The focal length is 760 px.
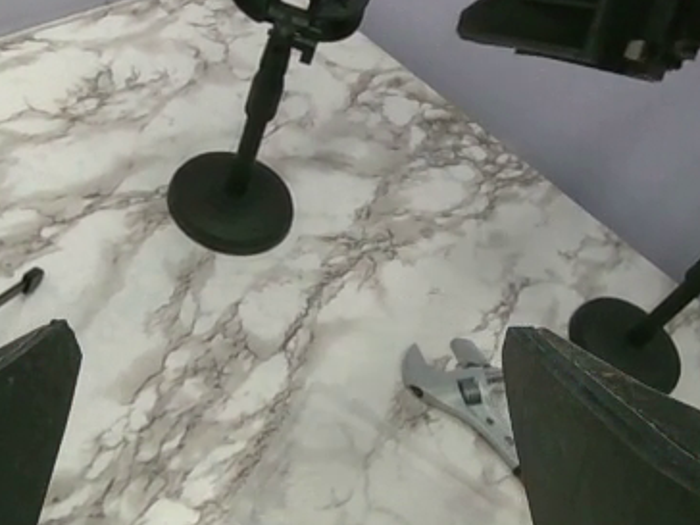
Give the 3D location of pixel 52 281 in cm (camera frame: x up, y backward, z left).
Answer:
(-1.4, -55.1, 22.1)

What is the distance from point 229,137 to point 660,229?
48.0cm

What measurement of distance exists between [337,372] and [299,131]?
27.4 cm

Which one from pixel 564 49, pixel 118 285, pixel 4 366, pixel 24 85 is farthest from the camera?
pixel 24 85

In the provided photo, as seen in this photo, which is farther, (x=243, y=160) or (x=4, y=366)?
(x=243, y=160)

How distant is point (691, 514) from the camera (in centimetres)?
7.8

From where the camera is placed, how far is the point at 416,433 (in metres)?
0.576

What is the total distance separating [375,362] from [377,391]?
0.027 m

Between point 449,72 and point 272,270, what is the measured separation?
0.405 m

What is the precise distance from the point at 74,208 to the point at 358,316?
0.247 m

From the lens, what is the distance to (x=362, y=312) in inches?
24.92

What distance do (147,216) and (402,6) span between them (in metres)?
0.450

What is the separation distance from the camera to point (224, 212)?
0.631 metres

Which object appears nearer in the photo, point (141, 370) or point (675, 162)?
point (141, 370)

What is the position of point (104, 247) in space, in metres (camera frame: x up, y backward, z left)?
(0.012, -0.585, 0.193)

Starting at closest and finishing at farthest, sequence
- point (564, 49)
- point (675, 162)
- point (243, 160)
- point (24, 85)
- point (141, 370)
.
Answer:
1. point (564, 49)
2. point (141, 370)
3. point (243, 160)
4. point (24, 85)
5. point (675, 162)

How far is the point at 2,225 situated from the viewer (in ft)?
1.855

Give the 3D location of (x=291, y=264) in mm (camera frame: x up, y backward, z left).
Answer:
(-1, -640, 50)

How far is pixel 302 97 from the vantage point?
0.788m

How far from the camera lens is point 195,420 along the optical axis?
52.1 cm

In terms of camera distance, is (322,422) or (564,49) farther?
(322,422)

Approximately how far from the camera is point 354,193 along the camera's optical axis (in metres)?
0.721

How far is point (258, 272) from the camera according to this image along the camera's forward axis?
62.2 centimetres
